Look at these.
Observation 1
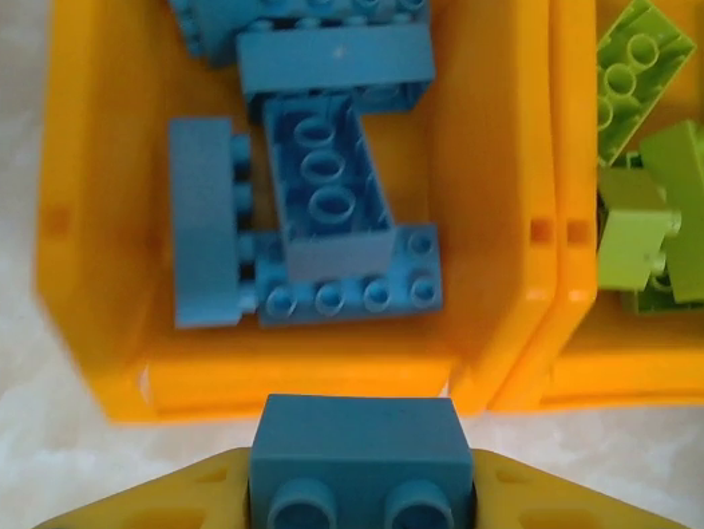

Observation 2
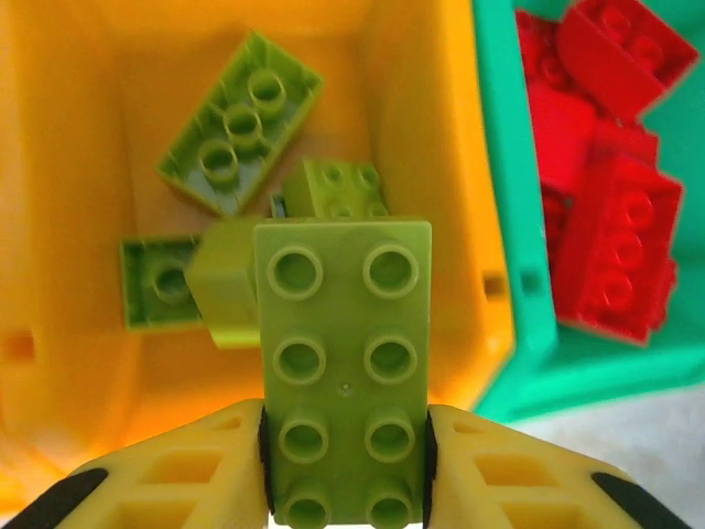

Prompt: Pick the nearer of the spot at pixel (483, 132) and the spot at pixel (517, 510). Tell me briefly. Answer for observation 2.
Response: Should be the spot at pixel (517, 510).

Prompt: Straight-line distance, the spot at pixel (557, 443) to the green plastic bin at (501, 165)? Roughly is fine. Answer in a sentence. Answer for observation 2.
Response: The distance is about 15 centimetres.

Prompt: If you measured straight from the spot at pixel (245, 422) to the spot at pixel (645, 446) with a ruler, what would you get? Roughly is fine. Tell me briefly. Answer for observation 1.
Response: Roughly 17 centimetres in a straight line.

